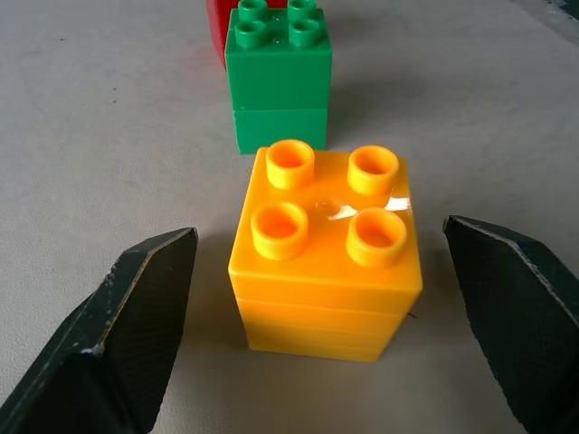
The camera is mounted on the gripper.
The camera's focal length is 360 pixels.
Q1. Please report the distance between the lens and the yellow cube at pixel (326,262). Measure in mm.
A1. 65 mm.

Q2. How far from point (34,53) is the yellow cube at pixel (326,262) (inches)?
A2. 8.0 in.

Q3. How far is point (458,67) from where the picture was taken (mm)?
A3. 165 mm.

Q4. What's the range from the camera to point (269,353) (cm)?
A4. 8.6 cm.

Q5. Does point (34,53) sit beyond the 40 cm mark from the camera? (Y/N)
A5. N.

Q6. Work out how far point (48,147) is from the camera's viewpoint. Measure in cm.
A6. 13.4 cm.

